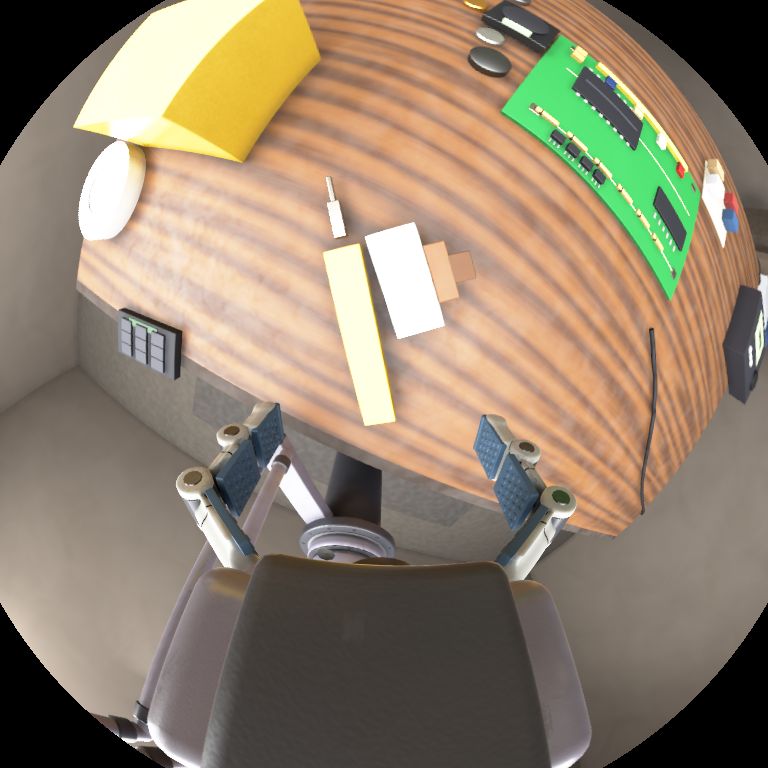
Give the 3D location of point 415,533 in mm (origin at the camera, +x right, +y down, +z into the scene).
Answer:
(230, 1093, 1730)

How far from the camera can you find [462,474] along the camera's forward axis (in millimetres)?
459

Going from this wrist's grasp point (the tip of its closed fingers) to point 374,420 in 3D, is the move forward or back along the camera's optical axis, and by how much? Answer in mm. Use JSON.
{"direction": "forward", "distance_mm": 234}

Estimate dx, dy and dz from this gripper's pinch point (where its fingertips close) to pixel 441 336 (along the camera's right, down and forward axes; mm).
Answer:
(81, -88, 219)

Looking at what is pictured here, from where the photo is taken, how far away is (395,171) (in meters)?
0.266

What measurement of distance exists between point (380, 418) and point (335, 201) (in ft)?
0.965

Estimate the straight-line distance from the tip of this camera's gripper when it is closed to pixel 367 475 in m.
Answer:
0.412

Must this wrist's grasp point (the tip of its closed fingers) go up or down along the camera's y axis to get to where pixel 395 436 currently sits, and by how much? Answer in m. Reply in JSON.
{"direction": "down", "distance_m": 0.062}

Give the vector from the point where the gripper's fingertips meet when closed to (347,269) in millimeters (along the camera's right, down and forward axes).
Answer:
(-41, -157, 153)

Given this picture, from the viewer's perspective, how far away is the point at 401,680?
13 millimetres

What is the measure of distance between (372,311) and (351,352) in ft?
0.192

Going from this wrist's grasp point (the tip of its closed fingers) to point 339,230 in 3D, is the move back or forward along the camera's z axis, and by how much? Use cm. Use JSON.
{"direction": "forward", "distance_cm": 14.4}

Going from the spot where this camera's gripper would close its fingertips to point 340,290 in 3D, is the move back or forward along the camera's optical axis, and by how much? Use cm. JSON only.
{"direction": "forward", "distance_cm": 16.3}

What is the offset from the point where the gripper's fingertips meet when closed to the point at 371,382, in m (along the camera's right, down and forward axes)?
(-0.014, -0.025, 0.211)

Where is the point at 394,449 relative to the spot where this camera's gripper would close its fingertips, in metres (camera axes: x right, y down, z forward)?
(0.020, 0.087, 0.297)

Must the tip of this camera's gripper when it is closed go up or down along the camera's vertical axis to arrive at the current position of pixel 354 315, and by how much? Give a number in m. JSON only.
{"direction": "up", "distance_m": 0.105}

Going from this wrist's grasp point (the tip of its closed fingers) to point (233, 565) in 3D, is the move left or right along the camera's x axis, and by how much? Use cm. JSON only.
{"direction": "left", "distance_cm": 4.1}

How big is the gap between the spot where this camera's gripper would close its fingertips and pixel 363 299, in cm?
20.9

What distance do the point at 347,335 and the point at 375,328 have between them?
0.036 meters

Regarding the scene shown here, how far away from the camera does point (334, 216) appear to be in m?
0.275
